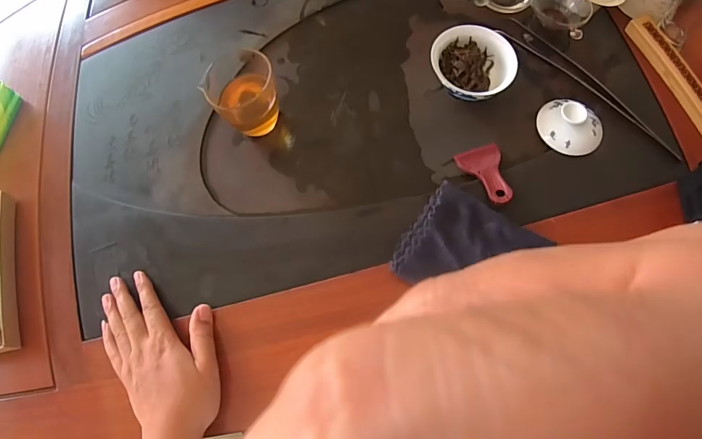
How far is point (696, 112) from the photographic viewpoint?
1.406 feet

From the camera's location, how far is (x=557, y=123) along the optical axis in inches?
17.48

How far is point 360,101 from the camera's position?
0.49 meters

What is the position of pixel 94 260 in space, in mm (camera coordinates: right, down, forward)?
(-304, 45, 461)

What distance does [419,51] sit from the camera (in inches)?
19.88

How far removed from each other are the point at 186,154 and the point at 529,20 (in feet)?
1.49

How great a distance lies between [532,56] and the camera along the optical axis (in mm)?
488

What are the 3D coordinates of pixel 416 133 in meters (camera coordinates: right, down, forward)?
(0.071, -0.095, 0.481)

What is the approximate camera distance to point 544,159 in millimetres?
448

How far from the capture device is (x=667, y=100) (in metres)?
0.45

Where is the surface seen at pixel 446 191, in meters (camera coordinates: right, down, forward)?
(0.094, -0.028, 0.434)

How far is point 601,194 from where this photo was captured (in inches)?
16.03

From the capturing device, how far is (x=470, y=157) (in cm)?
45.9
